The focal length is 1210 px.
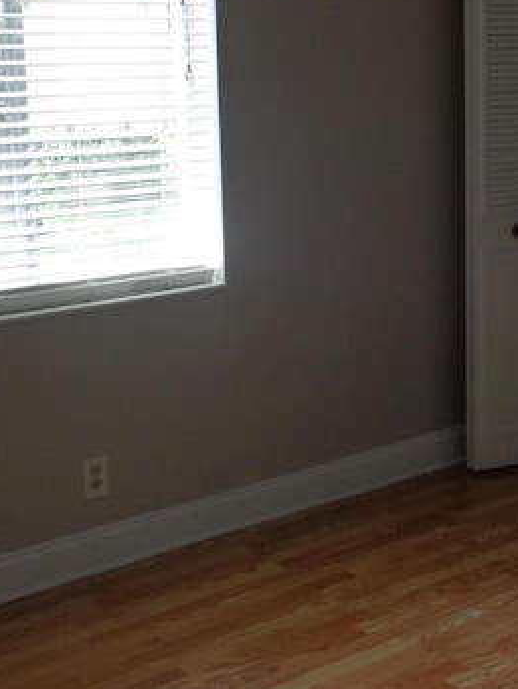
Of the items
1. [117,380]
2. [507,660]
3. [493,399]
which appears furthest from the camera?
[493,399]

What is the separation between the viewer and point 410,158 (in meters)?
4.53

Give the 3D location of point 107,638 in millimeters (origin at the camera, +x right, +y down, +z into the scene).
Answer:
(-419, 820, 3482)

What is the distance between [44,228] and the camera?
3716 millimetres

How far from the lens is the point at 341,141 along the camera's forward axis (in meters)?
4.30

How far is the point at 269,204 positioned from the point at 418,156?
727 mm

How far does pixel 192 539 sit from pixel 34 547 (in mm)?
566

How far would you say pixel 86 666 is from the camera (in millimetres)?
3330

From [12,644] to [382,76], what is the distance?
233 centimetres

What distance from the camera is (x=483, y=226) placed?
451cm

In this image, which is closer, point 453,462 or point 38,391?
point 38,391

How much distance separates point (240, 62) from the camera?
3988mm

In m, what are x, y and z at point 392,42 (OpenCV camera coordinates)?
(0.49, -1.12, 4.38)

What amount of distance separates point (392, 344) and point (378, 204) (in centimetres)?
55

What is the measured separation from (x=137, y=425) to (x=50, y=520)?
402 millimetres

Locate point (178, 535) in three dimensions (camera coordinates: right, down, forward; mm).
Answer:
(-263, 636, 4118)

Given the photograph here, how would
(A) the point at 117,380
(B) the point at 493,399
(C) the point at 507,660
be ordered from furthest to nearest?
(B) the point at 493,399
(A) the point at 117,380
(C) the point at 507,660

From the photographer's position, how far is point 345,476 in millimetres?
4527

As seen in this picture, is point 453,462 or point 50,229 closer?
point 50,229

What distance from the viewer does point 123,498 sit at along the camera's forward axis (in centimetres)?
400

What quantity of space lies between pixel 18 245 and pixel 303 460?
1.37m

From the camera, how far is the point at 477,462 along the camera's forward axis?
469 centimetres

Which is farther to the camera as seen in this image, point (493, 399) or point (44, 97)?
point (493, 399)
